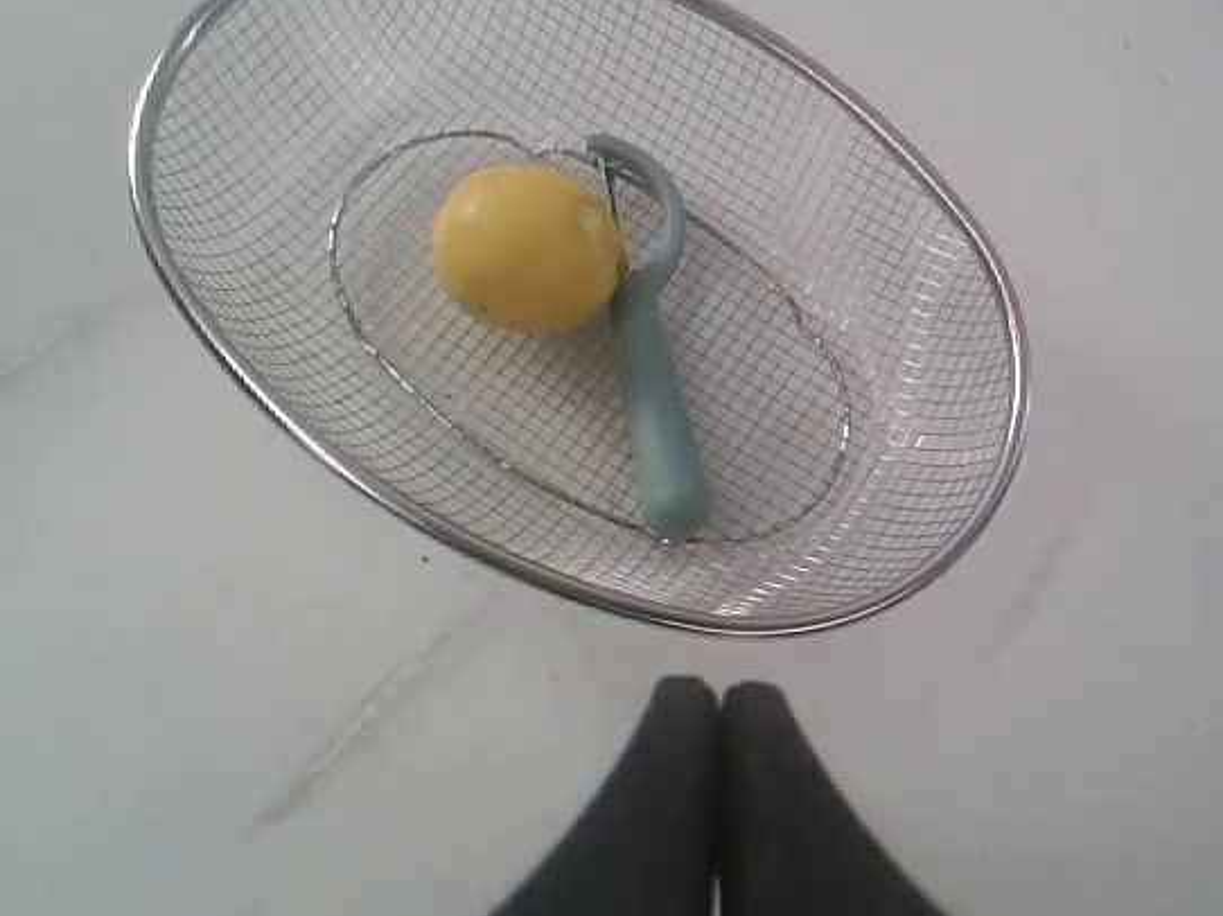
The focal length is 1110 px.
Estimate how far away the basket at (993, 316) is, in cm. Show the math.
Real size ≈ 31.9 cm
Opposite edges: (173, 43), (995, 505)
Apparent size = √((995 − 173)² + (505 − 43)²) = 943 px
Distance from the camera = focal length × real size ÷ apparent size = 1110 × 31.9 ÷ 943 = 37.5 cm
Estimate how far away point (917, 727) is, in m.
0.386
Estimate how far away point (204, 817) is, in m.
0.351
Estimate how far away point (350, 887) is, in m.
0.348
